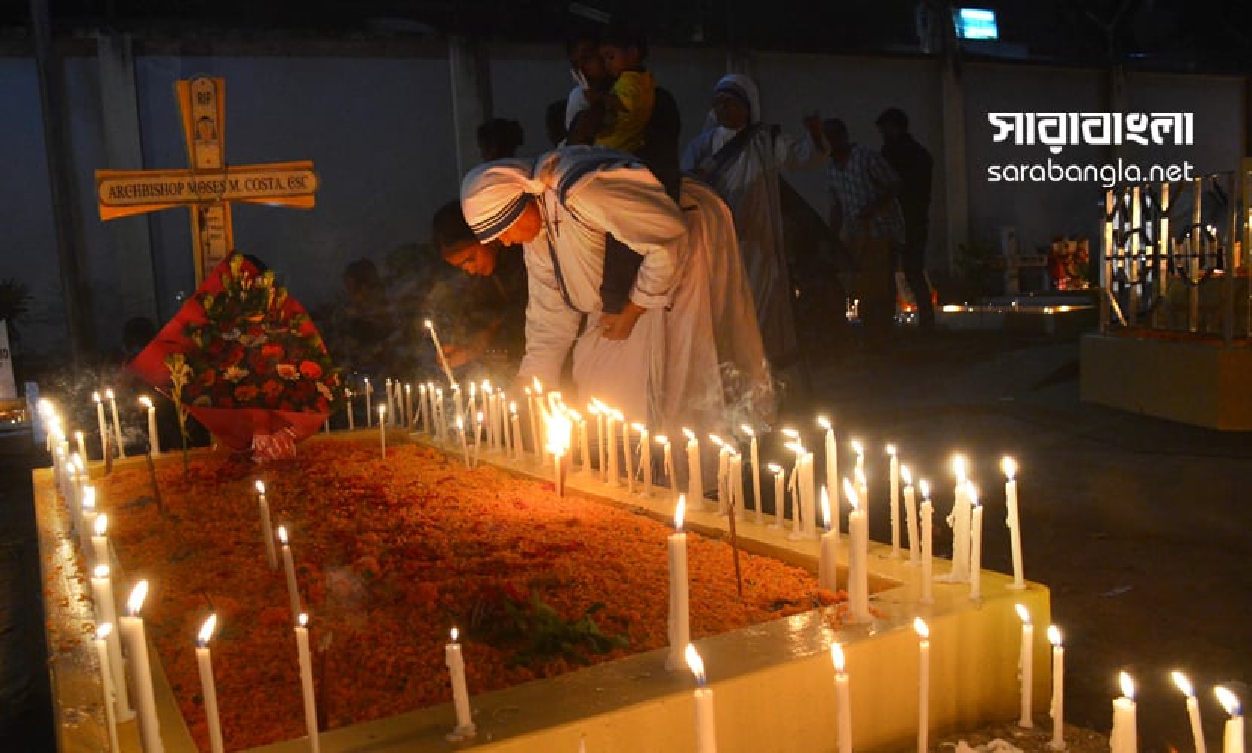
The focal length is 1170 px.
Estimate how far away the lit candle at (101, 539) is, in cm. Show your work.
Opposite edges: (98, 512), (103, 565)
True size: about 13.0 cm
Size in pixels = sqrt((103 - 98)^2 + (565 - 512)^2) = 53 px
Depth = focal length * true size / size in pixels = 1170 * 13.0 / 53 = 287.0 cm
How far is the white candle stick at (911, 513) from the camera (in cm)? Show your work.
Opposite edges: (906, 465), (915, 563)
True size: about 26.5 cm
Size in pixels = sqrt((915 - 906)^2 + (563 - 465)^2) = 98 px
Depth = focal length * true size / size in pixels = 1170 * 26.5 / 98 = 316.4 cm
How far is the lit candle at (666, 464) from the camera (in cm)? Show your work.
Opposite edges: (662, 434), (677, 494)
True size: about 23.6 cm
Size in pixels = sqrt((677 - 662)^2 + (494 - 434)^2) = 62 px
Depth = focal length * true size / size in pixels = 1170 * 23.6 / 62 = 445.4 cm
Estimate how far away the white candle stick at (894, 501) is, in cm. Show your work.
Opposite edges: (892, 444), (898, 556)
True size: about 32.9 cm
Size in pixels = sqrt((898 - 892)^2 + (556 - 444)^2) = 112 px
Depth = focal length * true size / size in pixels = 1170 * 32.9 / 112 = 343.7 cm
